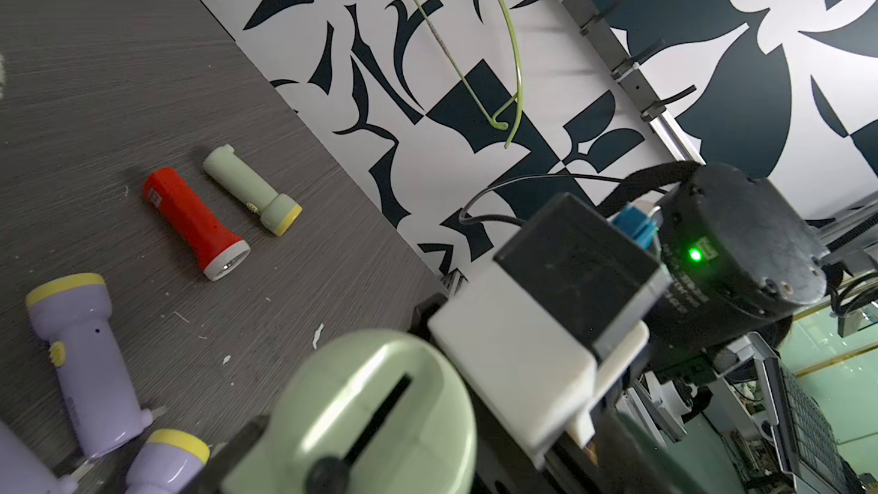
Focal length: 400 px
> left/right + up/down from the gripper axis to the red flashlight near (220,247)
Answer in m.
0.217 metres to the left and 0.129 metres down
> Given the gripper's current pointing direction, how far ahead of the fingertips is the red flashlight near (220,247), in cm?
28.8 centimetres
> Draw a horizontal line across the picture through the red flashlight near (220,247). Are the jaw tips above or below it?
below
